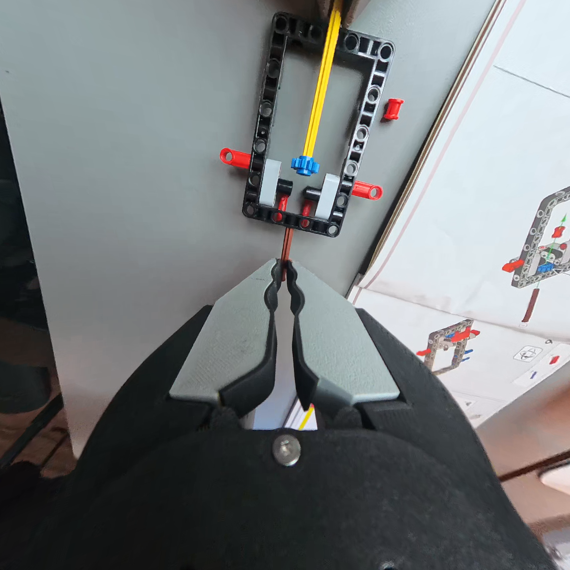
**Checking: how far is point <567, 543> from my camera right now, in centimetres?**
About 23.8 cm.

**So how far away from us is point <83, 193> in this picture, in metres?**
About 0.164 m.

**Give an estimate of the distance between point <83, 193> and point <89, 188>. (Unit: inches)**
About 0.3 in.

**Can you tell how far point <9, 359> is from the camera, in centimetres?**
About 33.3 cm.

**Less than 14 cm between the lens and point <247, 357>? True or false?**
True.

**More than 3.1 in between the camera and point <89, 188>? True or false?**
True.

